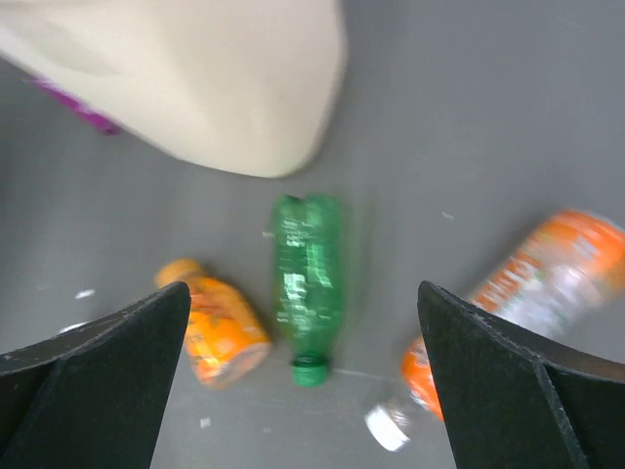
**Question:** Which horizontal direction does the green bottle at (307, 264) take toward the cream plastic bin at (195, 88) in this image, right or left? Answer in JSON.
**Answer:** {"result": "left"}

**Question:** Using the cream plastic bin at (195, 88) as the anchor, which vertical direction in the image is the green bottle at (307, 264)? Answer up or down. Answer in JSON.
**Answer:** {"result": "down"}

